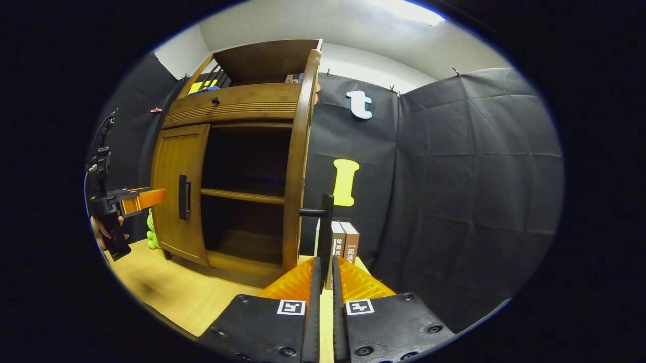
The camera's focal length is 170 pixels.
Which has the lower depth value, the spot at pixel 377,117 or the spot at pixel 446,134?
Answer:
the spot at pixel 446,134
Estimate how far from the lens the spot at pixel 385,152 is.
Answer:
roughly 40.7 in
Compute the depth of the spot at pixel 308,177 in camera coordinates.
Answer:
roughly 39.0 in
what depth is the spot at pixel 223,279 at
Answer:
roughly 16.4 in
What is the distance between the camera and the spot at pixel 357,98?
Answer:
roughly 38.5 in
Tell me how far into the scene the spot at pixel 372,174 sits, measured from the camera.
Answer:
roughly 40.7 in
